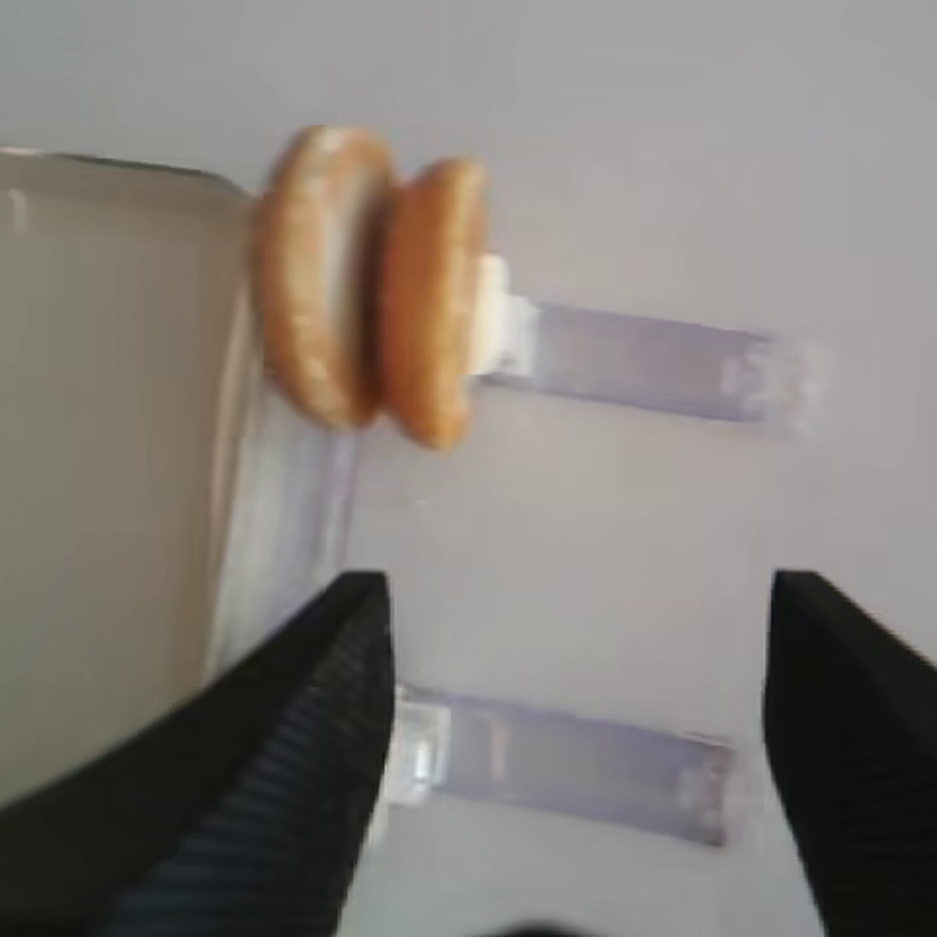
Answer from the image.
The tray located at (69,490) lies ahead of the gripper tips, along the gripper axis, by 8.8 in.
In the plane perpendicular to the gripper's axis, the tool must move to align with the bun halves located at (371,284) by 2.4 in to the left and 0.2 in up.
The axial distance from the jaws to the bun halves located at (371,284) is 7.2 in.
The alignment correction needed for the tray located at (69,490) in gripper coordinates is 7.4 in to the left and 3.2 in down.
